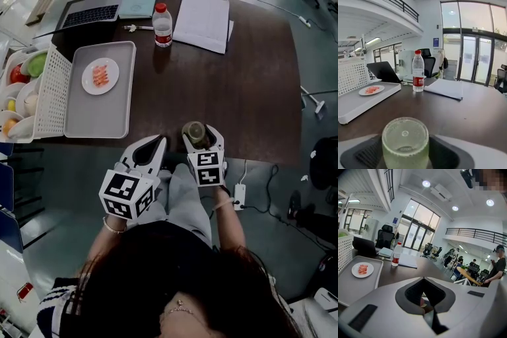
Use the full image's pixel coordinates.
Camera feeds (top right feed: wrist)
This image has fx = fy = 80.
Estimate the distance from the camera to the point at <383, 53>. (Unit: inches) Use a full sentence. The camera is separated from the point at <383, 53> by 194.7 inches.
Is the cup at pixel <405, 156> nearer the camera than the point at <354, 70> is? Yes
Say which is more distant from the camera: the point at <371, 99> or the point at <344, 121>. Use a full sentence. Between the point at <371, 99> and the point at <344, 121>, the more distant from the lens is the point at <371, 99>.
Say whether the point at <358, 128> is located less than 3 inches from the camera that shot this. No
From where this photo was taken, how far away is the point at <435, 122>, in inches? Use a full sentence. The distance between the lens and the point at <435, 122> is 8.5 inches.
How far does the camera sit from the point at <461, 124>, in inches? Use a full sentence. The estimated depth of the point at <461, 124> from the camera is 8.3 inches.
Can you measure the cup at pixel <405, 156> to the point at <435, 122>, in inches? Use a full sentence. The distance separating the cup at pixel <405, 156> and the point at <435, 122> is roughly 6.9 inches.
